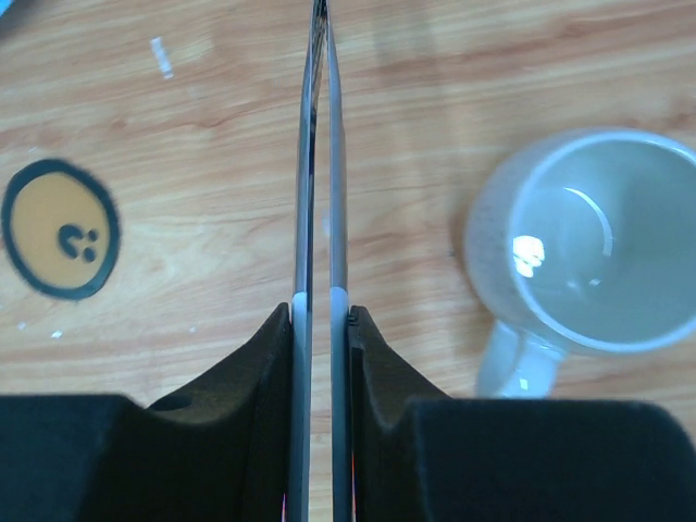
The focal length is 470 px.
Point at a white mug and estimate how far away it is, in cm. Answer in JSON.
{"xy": [606, 241], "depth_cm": 23.8}
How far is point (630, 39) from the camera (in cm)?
23.7
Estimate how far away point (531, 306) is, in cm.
16.6
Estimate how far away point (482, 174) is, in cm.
25.1
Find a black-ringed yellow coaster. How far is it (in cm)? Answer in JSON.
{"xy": [61, 227], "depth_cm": 29.4}
